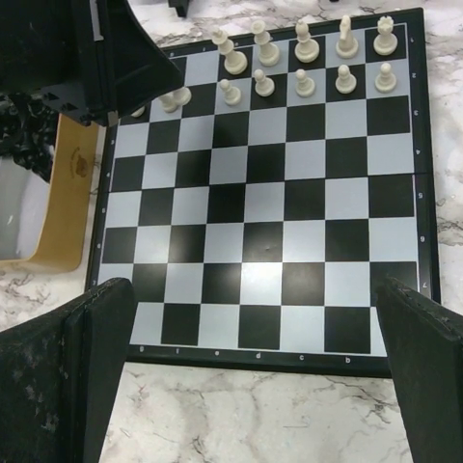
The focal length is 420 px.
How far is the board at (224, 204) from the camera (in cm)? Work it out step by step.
Physical size ≈ 27.6 cm
Edges: (97, 212), (432, 191)
Size in pixels = sqrt((432 - 97)^2 + (212 - 191)^2) = 336 px
Depth = focal length * physical size / size in pixels = 420 * 27.6 / 336 = 34.5 cm
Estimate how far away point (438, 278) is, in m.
0.283
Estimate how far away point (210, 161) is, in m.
0.349
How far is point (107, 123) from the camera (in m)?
0.246
